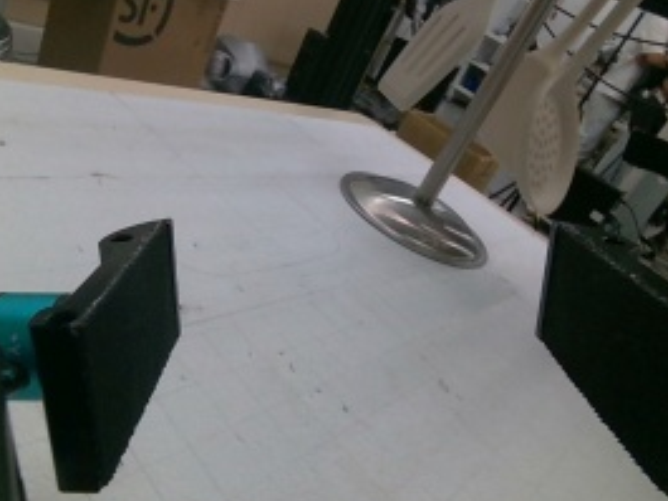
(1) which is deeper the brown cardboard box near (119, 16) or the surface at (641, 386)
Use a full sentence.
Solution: Looking at the brown cardboard box near (119, 16) and the surface at (641, 386), the one further back is the brown cardboard box near (119, 16).
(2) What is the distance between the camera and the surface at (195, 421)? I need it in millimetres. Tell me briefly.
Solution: The surface at (195, 421) is at a depth of 208 mm.
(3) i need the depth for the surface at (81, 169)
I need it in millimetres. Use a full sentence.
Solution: Relative to the camera, the surface at (81, 169) sits at a depth of 317 mm.
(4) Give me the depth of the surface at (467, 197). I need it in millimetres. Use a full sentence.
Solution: Along the camera's viewing axis, the surface at (467, 197) is 651 mm out.
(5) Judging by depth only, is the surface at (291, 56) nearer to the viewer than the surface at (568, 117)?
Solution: Nope
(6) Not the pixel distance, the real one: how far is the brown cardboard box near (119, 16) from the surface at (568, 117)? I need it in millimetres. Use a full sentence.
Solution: distance from the brown cardboard box near (119, 16) to the surface at (568, 117) is roughly 1551 mm
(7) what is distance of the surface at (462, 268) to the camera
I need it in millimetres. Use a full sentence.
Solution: Along the camera's viewing axis, the surface at (462, 268) is 455 mm out.
